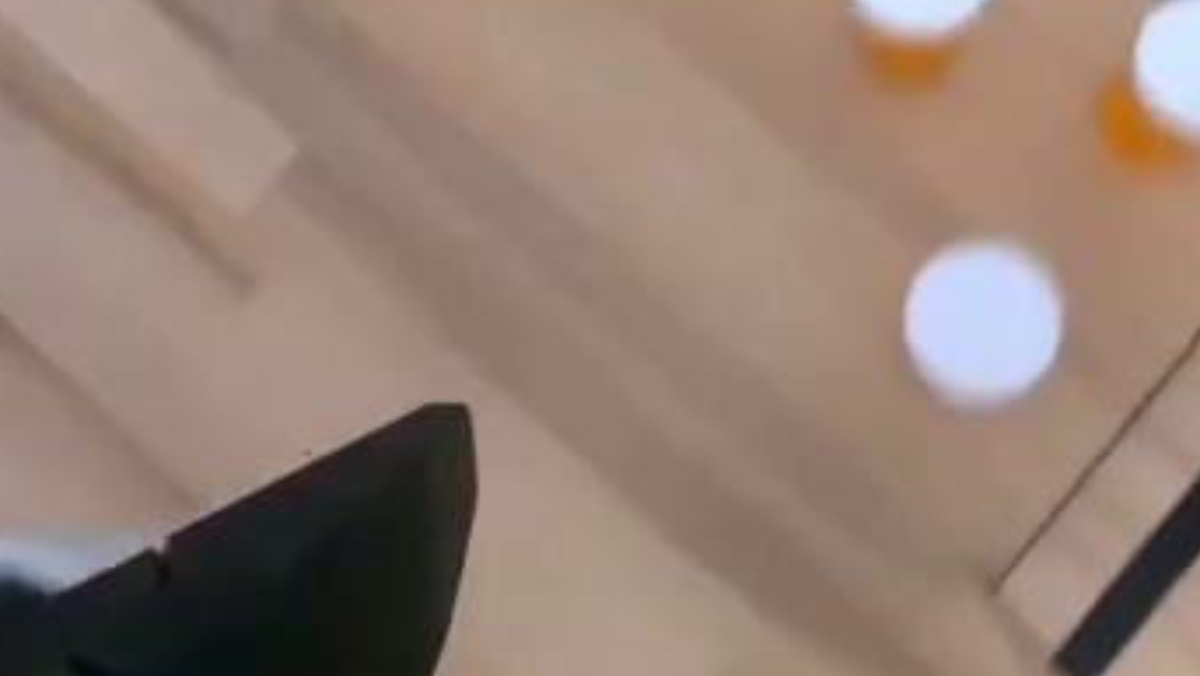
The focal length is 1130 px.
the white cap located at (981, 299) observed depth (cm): 33
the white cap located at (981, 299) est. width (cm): 4
